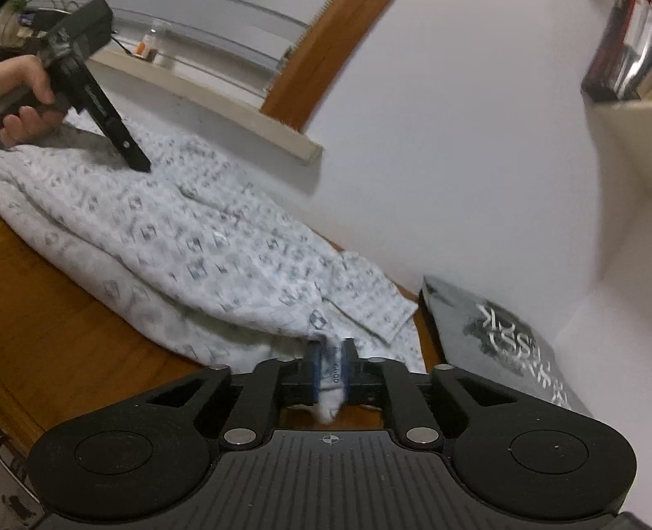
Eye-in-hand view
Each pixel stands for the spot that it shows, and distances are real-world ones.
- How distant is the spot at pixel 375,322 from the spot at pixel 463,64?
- 39.0 centimeters.
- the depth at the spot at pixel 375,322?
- 30.7 centimeters.
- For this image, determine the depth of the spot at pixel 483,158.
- 41.2 centimeters.
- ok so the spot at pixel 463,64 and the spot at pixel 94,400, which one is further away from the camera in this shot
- The spot at pixel 463,64.
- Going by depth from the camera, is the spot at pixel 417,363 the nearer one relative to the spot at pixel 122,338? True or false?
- False.
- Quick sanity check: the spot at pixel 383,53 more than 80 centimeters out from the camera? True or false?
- False.
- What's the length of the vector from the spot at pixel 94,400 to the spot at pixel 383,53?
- 48.9 centimeters.
